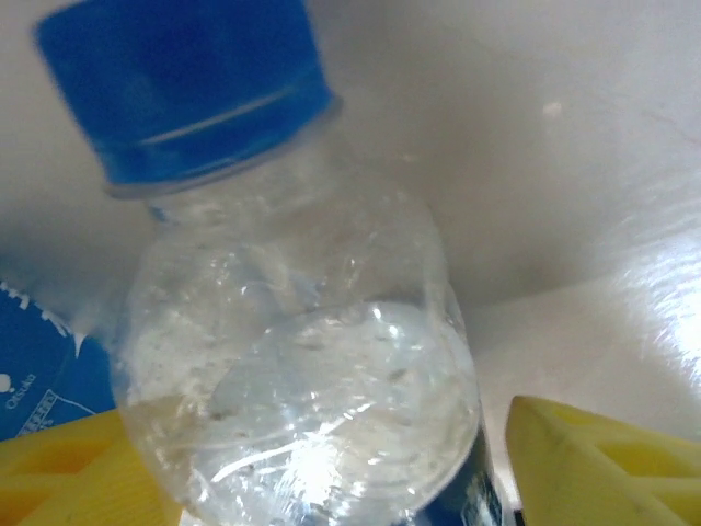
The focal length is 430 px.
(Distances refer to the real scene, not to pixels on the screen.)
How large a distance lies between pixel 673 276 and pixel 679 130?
0.039 metres

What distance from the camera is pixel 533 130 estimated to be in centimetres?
7.7

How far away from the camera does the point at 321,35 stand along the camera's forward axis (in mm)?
67

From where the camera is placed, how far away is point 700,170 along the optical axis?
0.268 feet

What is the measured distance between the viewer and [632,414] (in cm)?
13.8

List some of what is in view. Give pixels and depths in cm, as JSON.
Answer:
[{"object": "blue cap", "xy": [197, 88], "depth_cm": 6.9}]

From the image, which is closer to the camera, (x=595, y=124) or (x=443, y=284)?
(x=595, y=124)

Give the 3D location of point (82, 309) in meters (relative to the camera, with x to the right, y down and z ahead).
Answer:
(-0.067, 0.012, 0.108)

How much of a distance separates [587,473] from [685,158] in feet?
0.198

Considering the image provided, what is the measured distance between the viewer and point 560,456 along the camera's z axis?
73 millimetres

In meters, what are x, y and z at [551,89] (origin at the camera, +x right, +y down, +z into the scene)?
(0.034, -0.029, 0.072)

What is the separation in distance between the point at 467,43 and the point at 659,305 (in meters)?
0.083

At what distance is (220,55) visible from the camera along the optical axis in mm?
66

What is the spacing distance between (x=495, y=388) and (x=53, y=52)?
0.131 m

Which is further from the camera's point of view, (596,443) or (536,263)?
(536,263)

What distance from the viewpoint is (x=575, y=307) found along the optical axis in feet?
0.349

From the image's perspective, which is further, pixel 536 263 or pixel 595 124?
pixel 536 263

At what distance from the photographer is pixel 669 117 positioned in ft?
0.246
